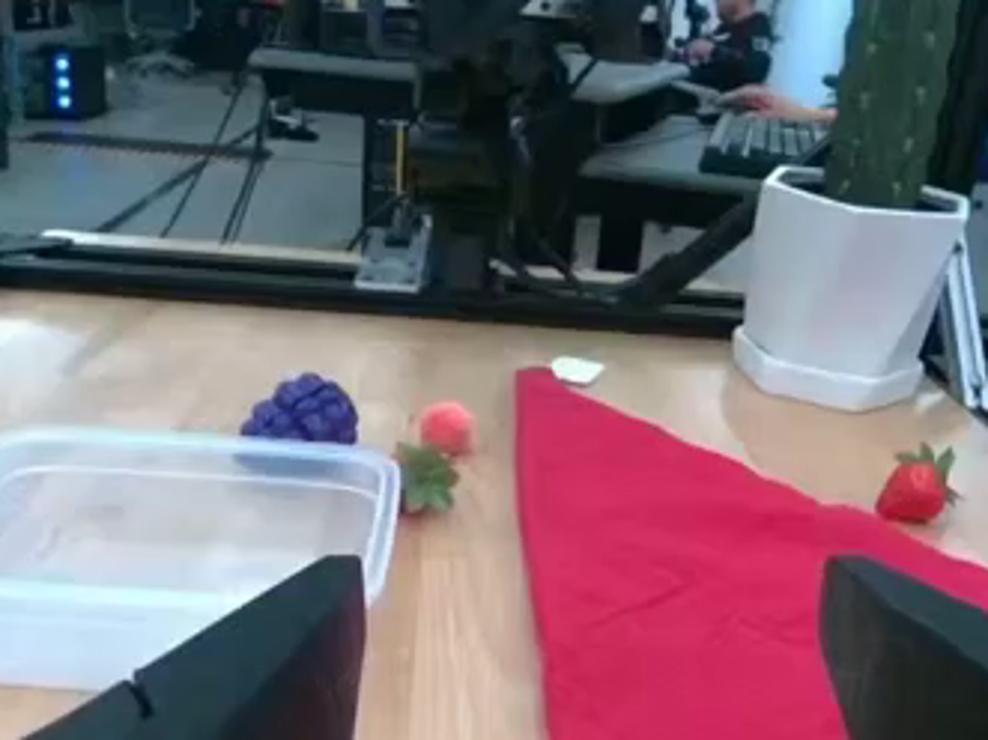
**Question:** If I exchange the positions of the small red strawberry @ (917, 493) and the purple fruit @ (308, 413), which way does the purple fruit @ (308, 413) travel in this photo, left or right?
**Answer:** Right

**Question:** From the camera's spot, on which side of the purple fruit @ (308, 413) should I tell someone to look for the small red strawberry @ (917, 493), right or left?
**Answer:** Right

